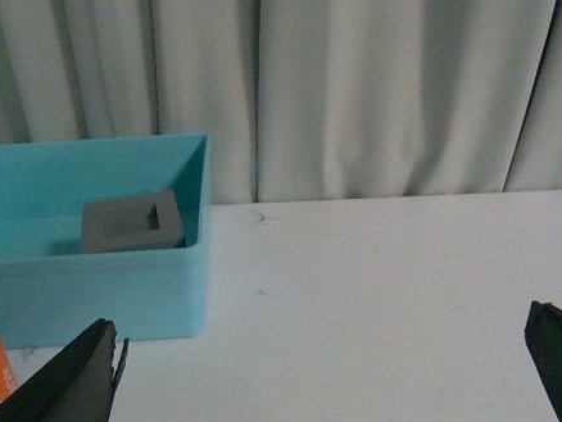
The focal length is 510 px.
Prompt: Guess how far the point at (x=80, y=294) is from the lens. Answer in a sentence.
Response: The camera is 410 mm from the point at (x=80, y=294).

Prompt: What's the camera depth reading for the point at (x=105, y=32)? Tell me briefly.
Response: 514 mm.

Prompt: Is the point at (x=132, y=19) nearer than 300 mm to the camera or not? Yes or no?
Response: no

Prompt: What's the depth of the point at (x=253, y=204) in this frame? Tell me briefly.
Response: Around 653 mm.

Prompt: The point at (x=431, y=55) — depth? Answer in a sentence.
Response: I'd say 576 mm.

